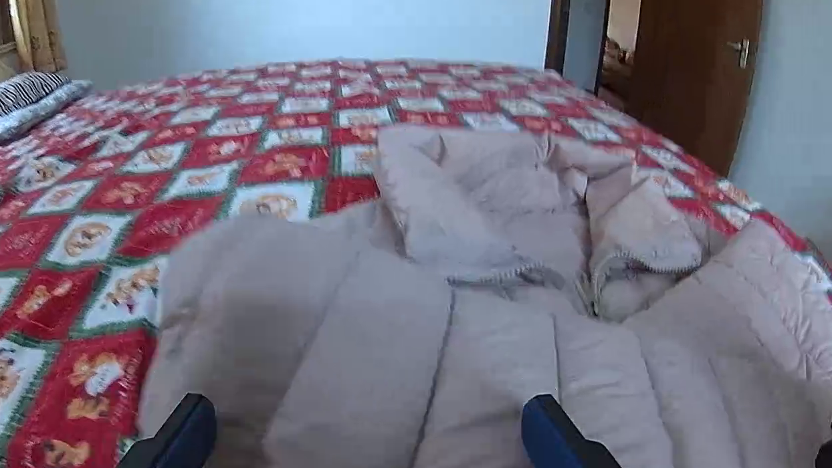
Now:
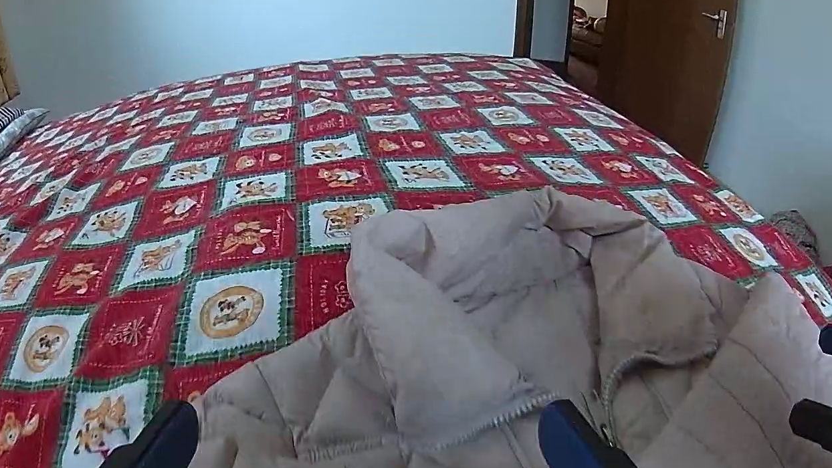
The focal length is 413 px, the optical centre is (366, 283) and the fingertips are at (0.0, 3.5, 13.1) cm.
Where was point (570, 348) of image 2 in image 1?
[564, 250]
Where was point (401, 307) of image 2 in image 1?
[416, 176]
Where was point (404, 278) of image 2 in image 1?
[421, 161]
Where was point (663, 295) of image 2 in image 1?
[649, 216]
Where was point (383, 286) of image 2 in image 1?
[402, 163]
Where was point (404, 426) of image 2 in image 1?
[413, 254]
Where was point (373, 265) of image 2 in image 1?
[395, 152]
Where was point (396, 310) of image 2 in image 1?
[412, 177]
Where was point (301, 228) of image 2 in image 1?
[334, 161]
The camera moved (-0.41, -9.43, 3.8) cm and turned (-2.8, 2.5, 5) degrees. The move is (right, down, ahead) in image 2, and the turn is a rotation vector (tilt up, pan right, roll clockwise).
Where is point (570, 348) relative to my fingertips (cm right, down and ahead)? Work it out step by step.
Match in image 1: (564, 250)
Lens distortion: too large to triangulate
Estimated depth ≈ 24.6 cm
Right of the camera ≈ 13.4 cm
Down from the camera ≈ 4.3 cm
Offset = (right, down, depth) − fingertips = (13.4, 4.3, 24.6) − (0.0, 3.5, 13.1) = (13.4, 0.8, 11.5) cm
Would closing now pinch that exact spot? no
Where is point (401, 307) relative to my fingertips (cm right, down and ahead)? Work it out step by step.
Match in image 1: (416, 176)
Lens distortion: small
Without the rotation = (416, 176) rotated by (2.8, -2.5, -5) degrees = (388, 151)
Disparity in y = 151 − 307 = -156 px
Pixels from centre = 151 − 283 = -132 px
Depth = (focal length × move down − pixels from centre × move ahead) ÷ disparity = (413 × (-9.43) − (-132) × 3.8) ÷ (-156) = (-3894.59 − (-501.6)) ÷ (-156) = -3392.99 ÷ (-156) = 21.7 cm
Right of the camera = (x − centre x) × depth ÷ focal length = (401 − 366) × 21.7 ÷ 413 = 1.8 cm
Down from the camera = (y − centre y) × depth ÷ focal length = (307 − 283) × 21.7 ÷ 413 = 1.3 cm
Offset = (right, down, depth) − fingertips = (1.8, 1.3, 21.7) − (0.0, 3.5, 13.1) = (1.8, -2.2, 8.6) cm
Would closing now pinch that exact spot? no
